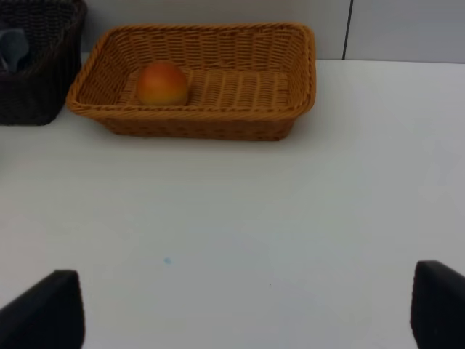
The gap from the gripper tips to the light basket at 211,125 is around 16.8 inches.
